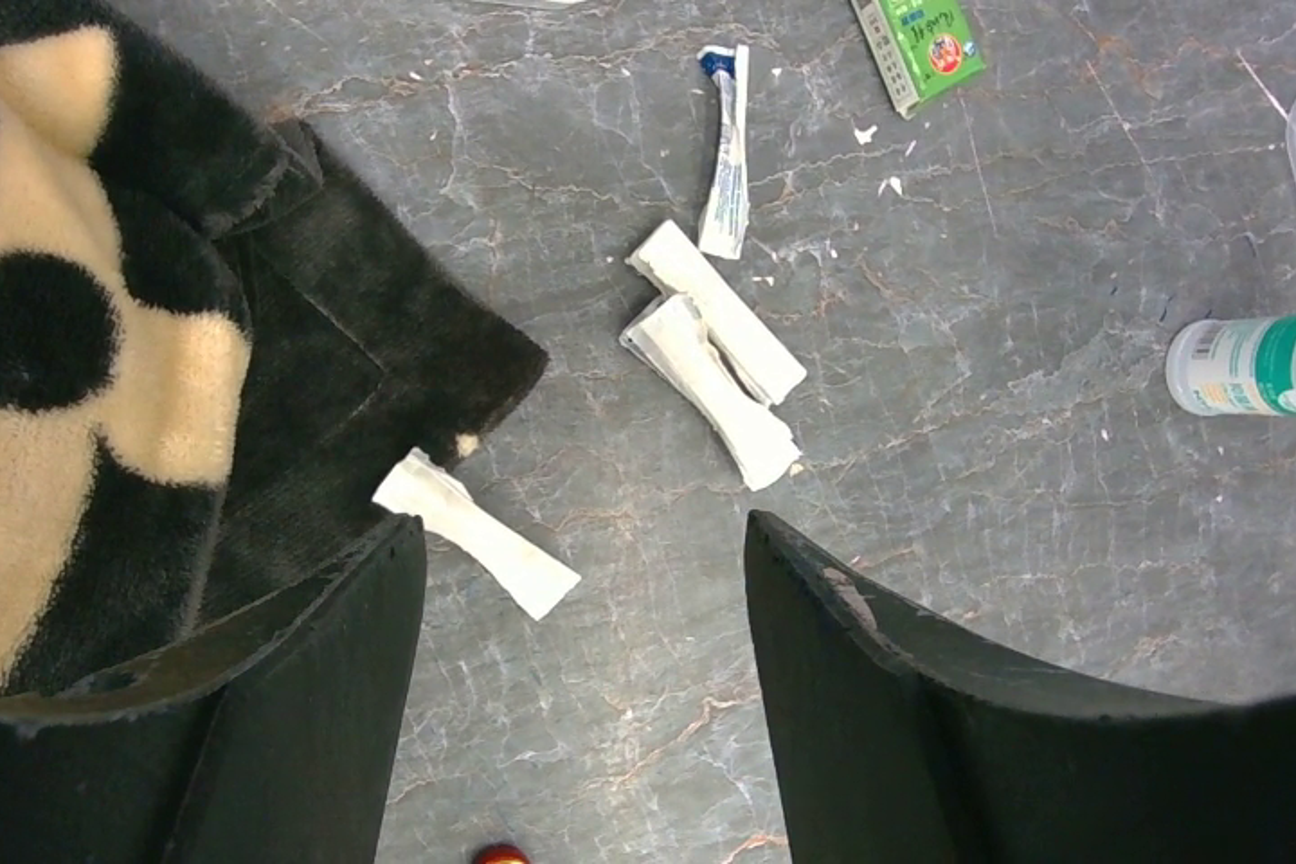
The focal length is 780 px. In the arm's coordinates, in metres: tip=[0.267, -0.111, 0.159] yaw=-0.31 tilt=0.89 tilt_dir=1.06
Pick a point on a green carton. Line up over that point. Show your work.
Green carton: at (915, 63)
Spot straight below the gripper: (490, 478)
Error right in the image ≈ 0.167 m
Error up in the image ≈ 0.163 m
Image right, in the arm's axes = (cos(yaw), sin(yaw)) = (cos(-0.31), sin(-0.31)) = (0.952, -0.305)
Image up, in the arm's axes = (-sin(yaw), cos(yaw)) = (0.305, 0.952)
Move = error right · image right + error up · image up = 0.167 · (0.952, -0.305) + 0.163 · (0.305, 0.952) = (0.209, 0.104) m
New position = tip + move = (0.267, -0.111) + (0.209, 0.104) = (0.476, -0.007) m
Distance to move = √(0.209² + 0.104²) = 0.233 m
Already lined up (within 0.02 m)? 0.233 ≥ 0.02, so no
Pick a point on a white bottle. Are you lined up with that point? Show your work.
White bottle: at (1255, 364)
Spot straight below the gripper: (490, 478)
Error right in the image ≈ 0.322 m
Error up in the image ≈ 0.044 m
Image right, in the arm's axes = (cos(yaw), sin(yaw)) = (cos(-0.31), sin(-0.31)) = (0.952, -0.305)
Image up, in the arm's axes = (-sin(yaw), cos(yaw)) = (0.305, 0.952)
Move = error right · image right + error up · image up = 0.322 · (0.952, -0.305) + 0.044 · (0.305, 0.952) = (0.320, -0.056) m
New position = tip + move = (0.267, -0.111) + (0.320, -0.056) = (0.587, -0.167) m
Distance to move = √(0.320² + (-0.056)²) = 0.325 m
Lined up (within 0.02 m)? 0.325 ≥ 0.02, so no
